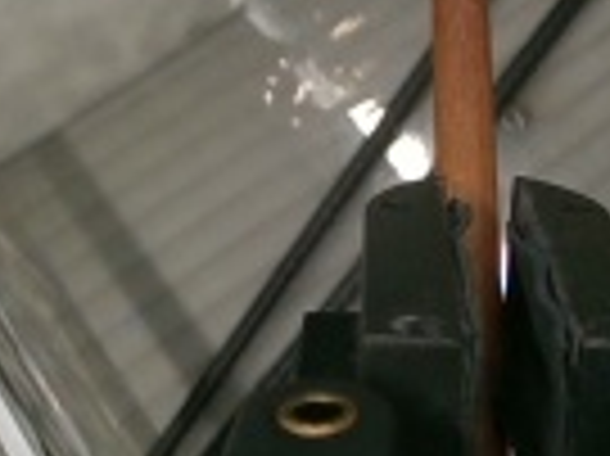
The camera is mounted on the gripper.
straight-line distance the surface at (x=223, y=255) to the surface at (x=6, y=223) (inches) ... 2
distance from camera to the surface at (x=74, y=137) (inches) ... 10
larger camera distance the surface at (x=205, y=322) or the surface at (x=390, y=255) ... surface at (x=205, y=322)
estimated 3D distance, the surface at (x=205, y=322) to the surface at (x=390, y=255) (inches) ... 6
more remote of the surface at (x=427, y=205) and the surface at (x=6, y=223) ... surface at (x=6, y=223)
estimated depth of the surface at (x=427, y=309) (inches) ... 3
